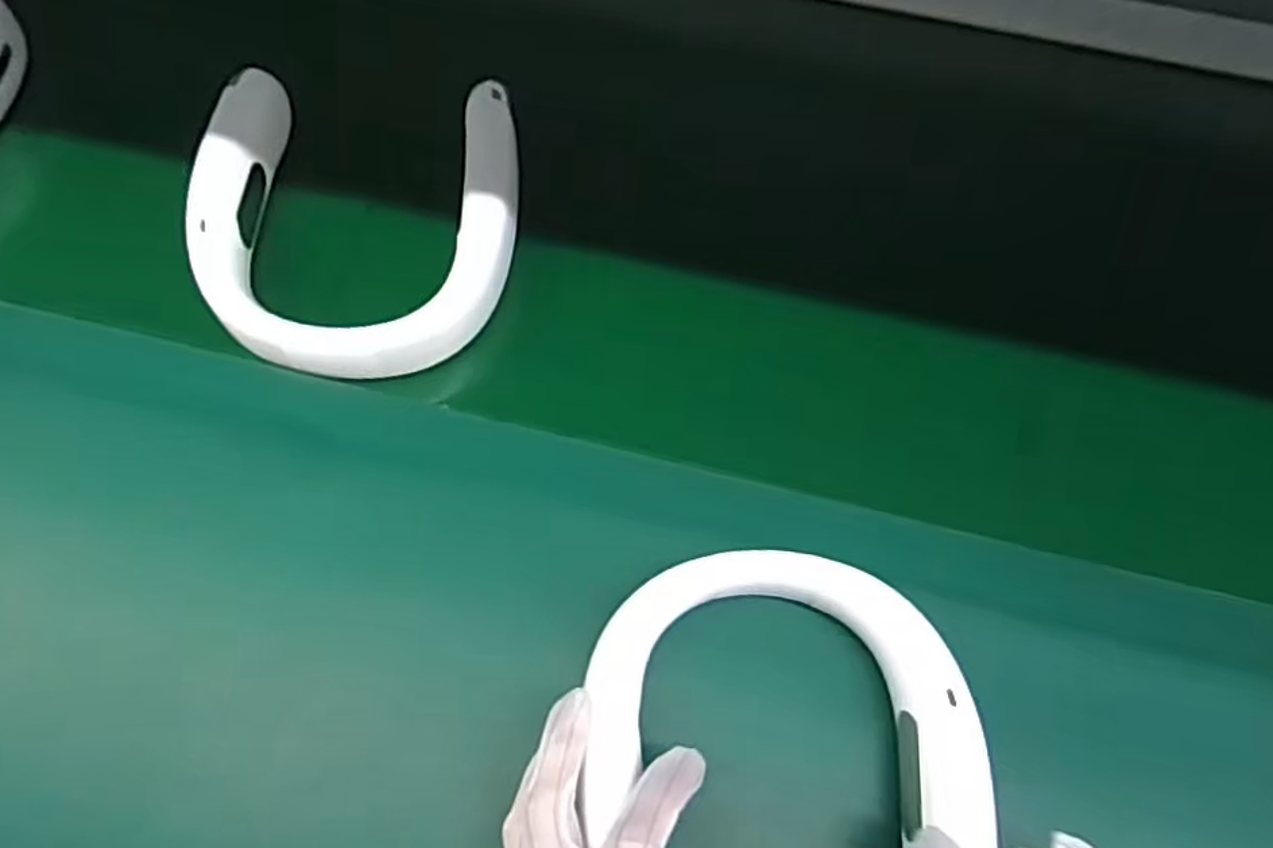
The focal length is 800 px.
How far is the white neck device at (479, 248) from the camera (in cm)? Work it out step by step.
Endpoints: (184, 223), (518, 223)
Physical size ≈ 20.6 cm
Size in the image = 518 - 184 = 334 px
Distance = focal length * physical size / size in the image = 800 * 20.6 / 334 = 49.3 cm
